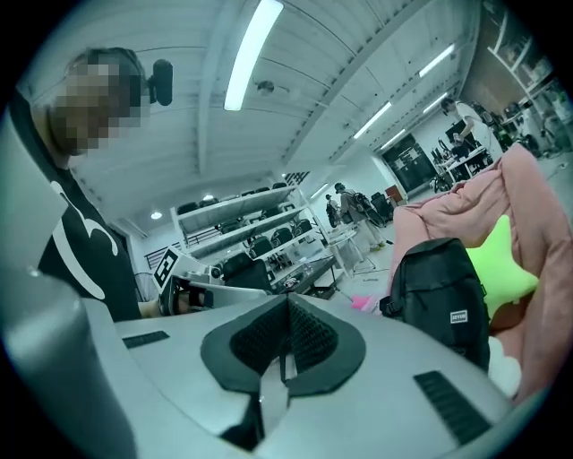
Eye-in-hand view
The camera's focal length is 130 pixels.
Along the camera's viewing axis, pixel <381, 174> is 12.8 feet out.
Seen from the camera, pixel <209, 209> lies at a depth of 5.3 feet.
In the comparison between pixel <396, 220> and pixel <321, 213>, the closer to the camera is pixel <396, 220>.
